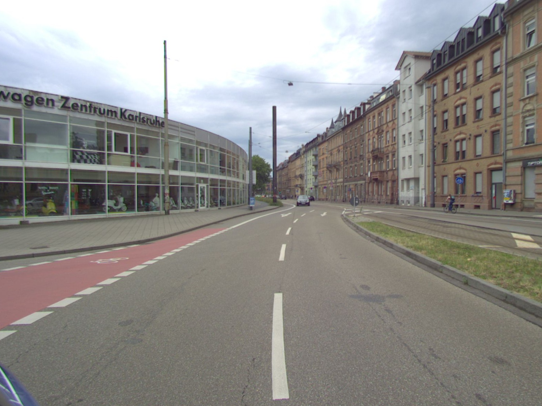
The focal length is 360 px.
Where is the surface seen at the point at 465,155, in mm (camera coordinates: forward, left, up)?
(32993, -18338, 4300)

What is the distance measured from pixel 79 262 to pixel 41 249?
345 centimetres

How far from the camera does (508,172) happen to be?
91.0 feet

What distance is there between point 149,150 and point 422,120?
30.3m

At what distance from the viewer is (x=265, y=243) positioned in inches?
458

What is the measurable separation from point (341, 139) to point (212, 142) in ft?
150

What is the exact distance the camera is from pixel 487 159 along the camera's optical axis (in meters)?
30.2

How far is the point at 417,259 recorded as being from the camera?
7.78 meters

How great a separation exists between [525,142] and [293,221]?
769 inches

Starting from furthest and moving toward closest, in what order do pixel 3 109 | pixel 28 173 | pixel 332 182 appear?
pixel 332 182, pixel 28 173, pixel 3 109

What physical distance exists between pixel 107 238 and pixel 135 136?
13.4m

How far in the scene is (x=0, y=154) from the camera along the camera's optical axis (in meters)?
20.1

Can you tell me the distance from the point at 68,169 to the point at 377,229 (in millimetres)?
18648

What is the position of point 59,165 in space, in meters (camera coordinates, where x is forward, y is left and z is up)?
(22.01, 12.36, 2.14)

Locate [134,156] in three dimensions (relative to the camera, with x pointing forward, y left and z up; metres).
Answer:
(29.14, 10.68, 3.54)

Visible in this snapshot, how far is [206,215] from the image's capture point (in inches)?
1093

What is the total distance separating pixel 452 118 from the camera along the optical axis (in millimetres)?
35130

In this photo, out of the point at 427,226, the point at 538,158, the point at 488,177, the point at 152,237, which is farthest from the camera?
the point at 488,177

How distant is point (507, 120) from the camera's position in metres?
27.8

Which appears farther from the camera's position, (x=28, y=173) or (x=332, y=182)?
(x=332, y=182)

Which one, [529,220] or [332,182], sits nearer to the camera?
[529,220]

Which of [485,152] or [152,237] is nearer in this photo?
[152,237]

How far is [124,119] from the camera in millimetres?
25086
